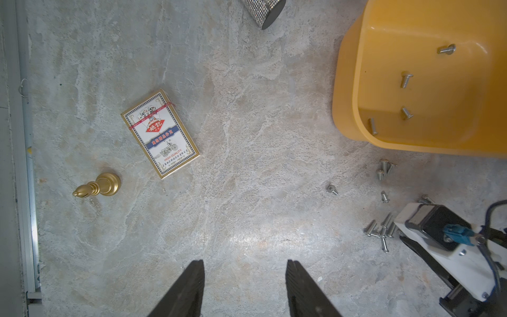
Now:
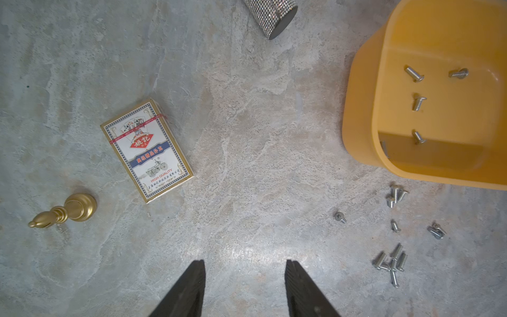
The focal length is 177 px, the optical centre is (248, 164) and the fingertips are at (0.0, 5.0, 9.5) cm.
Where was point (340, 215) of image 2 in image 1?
[332, 187]
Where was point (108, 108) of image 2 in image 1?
[125, 99]
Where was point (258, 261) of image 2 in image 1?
[259, 229]
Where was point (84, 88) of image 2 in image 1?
[105, 83]
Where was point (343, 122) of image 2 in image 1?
[333, 102]
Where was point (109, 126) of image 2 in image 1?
[128, 114]
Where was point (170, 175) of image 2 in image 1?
[180, 154]
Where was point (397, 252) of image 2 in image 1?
[387, 221]
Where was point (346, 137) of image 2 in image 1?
[335, 116]
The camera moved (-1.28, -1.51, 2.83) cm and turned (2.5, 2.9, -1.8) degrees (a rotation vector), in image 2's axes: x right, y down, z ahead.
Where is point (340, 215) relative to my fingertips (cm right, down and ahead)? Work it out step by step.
Match in image 1: (332, 187)
Lens distortion: small
With the camera's turn undone = (332, 187) rotated by (-2.5, -2.9, 1.8) degrees = (321, 197)
Parallax in x = 321 − 340 = -19 px
Pixels from centre = 321 − 248 = 73 px
Depth = (focal length × move right − pixels from centre × move ahead) / parallax = (177 × (-1.28) − 73 × 2.83) / (-19) = (-226.56 − 206.59) / (-19) = -433.15 / (-19) = 22.8 cm
Right of the camera ≈ 11.9 cm
Down from the camera ≈ 6.1 cm
Offset = (right, down, depth) − fingertips = (11.9, 6.1, 22.8) − (0.0, 5.0, 9.5) = (11.9, 1.1, 13.3) cm
Would closing now pinch that exact spot? no
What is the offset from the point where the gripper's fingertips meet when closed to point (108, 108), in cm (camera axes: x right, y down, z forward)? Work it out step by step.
Match in image 1: (125, 99)
Lens distortion: small
With the camera's turn undone = (125, 99) rotated by (-2.5, -2.9, 1.8) degrees = (115, 101)
Parallax in x = 115 − 108 = 7 px, too small to triangulate
Estimated depth ≈ 19.2 cm
Right of the camera ≈ -15.2 cm
Down from the camera ≈ -5.7 cm
Offset = (right, down, depth) − fingertips = (-15.2, -5.7, 19.2) − (0.0, 5.0, 9.5) = (-15.2, -10.7, 9.7) cm
Would closing now pinch that exact spot? no
